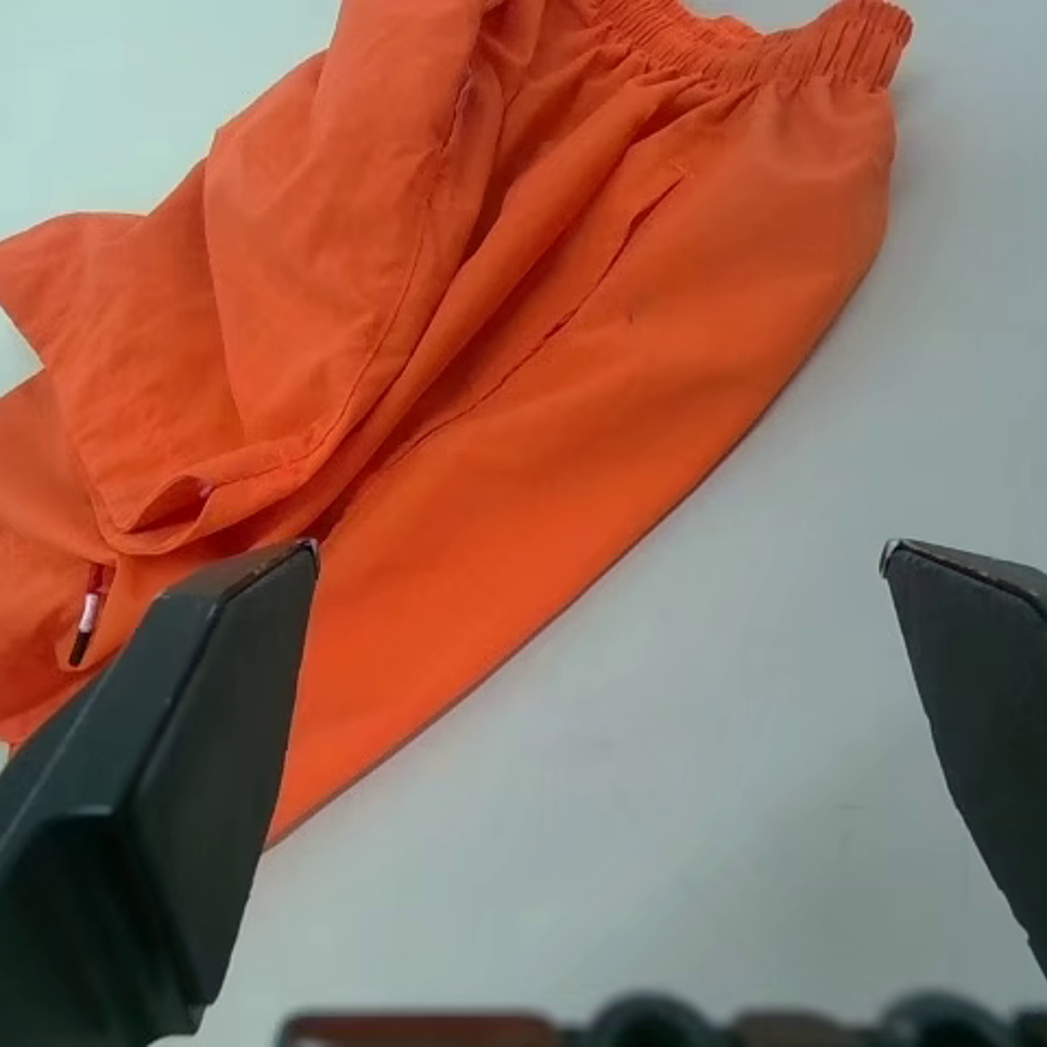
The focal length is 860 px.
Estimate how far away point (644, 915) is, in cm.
17.8
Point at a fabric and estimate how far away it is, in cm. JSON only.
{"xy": [463, 304], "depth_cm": 25.8}
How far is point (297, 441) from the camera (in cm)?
24.5
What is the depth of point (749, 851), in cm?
17.5
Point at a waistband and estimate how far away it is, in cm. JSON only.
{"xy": [856, 42], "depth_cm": 26.2}
